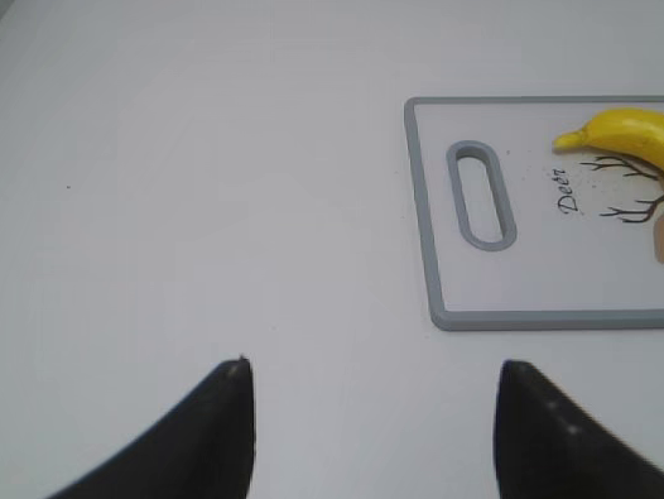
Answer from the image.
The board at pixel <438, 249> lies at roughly 42.7 centimeters from the camera.
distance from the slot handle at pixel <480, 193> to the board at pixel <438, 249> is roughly 6.7 centimeters
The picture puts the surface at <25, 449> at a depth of 35.1 centimeters.
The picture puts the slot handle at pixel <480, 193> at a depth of 46.3 centimeters.
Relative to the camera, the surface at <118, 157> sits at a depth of 49.8 centimeters.
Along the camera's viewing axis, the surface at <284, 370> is 37.7 centimeters out.
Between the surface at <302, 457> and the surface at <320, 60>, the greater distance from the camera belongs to the surface at <320, 60>.
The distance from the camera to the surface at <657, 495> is 7.3 centimeters.
